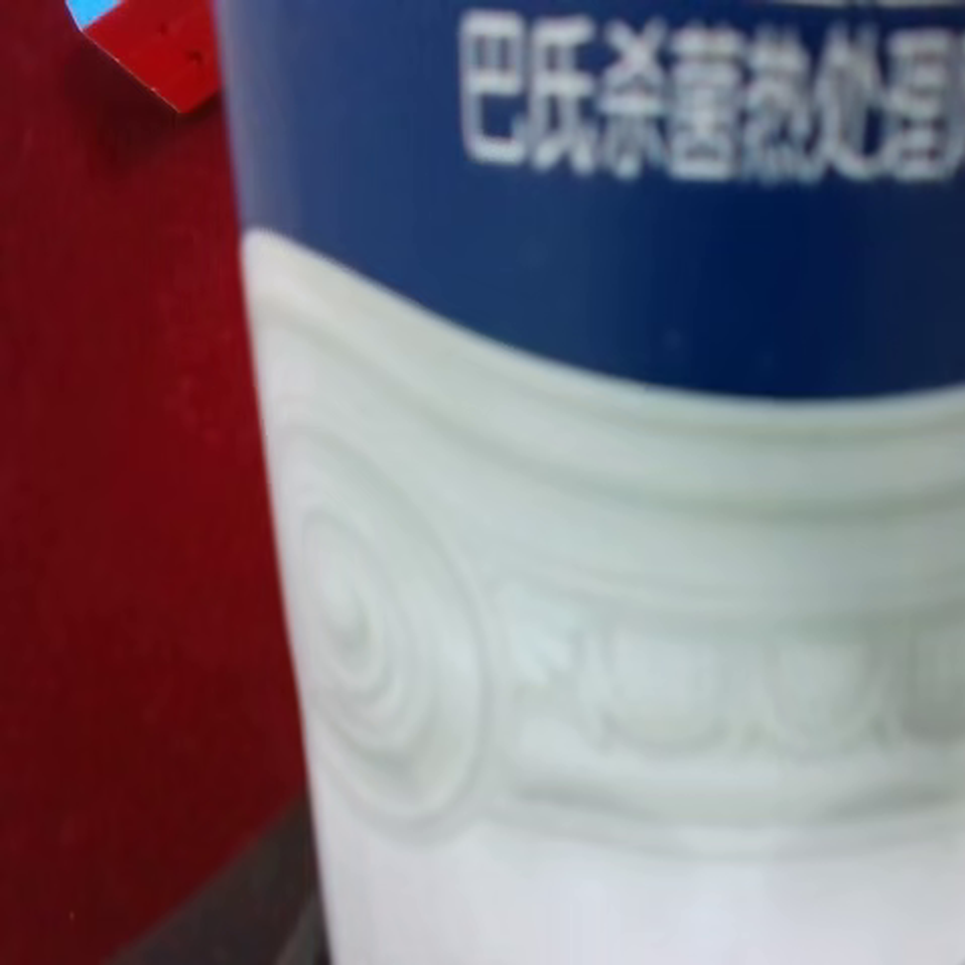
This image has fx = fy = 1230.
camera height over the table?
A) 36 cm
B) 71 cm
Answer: A) 36 cm
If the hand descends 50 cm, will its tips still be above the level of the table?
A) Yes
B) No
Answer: B) No
